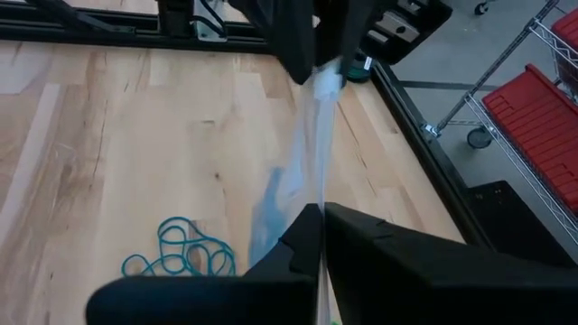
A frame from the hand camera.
Operator: Which is at less depth: pixel (x=459, y=136) or pixel (x=56, y=292)?
Robot: pixel (x=56, y=292)
Operator: does the camera sit more than 7 inches from pixel (x=405, y=181)
Robot: yes
Operator: what is distance of pixel (x=536, y=88) to the camera
I need it in inches. Leave out the unit.
Robot: 43.1
Operator: Depth-wise, pixel (x=506, y=134) or pixel (x=358, y=19): which comes first?
Robot: pixel (x=358, y=19)
Operator: Guess how far pixel (x=476, y=133) is from the lens. I need it in inches. Leave out the unit.
Robot: 63.9
Operator: What is the Euclidean distance between pixel (x=476, y=133) and pixel (x=459, y=136), in inches? Leave out the unit.
Robot: 3.5
